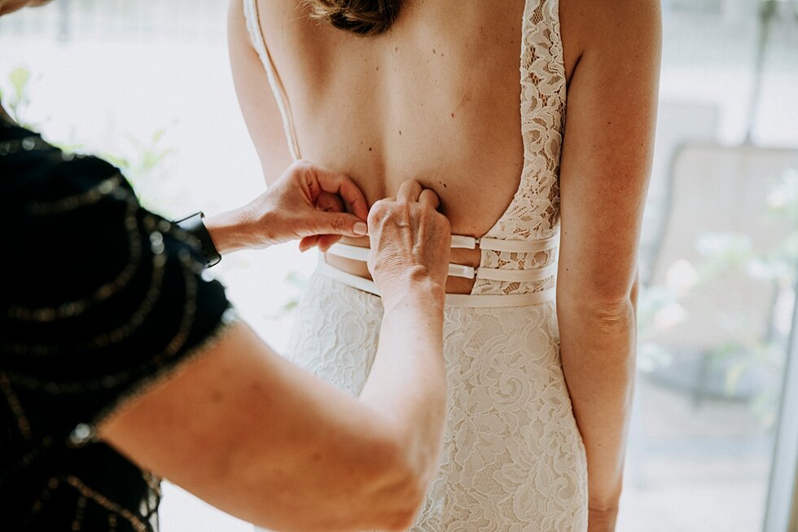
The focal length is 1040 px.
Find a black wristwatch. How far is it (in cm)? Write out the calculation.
Position in the image: (200, 236)
Endpoints: (186, 216), (217, 263)
Span in the image = √((217 - 186)² + (263 - 216)²) = 56 px
Real span ≈ 5.8 cm
Distance = focal length · real span / span in the image = 1040 · 5.8 / 56 = 107.7 cm
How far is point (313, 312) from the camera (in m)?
1.043
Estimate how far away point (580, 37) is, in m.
0.876
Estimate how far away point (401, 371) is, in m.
0.782
